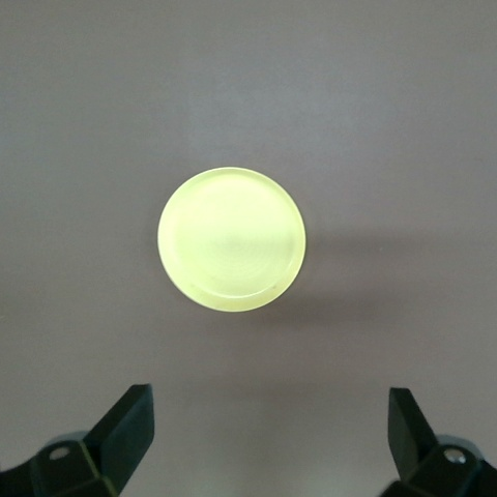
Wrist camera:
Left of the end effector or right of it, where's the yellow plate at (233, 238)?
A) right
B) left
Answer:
B
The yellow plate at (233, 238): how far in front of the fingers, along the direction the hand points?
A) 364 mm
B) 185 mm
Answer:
A
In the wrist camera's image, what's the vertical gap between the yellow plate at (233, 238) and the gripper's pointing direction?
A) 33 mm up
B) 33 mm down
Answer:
A
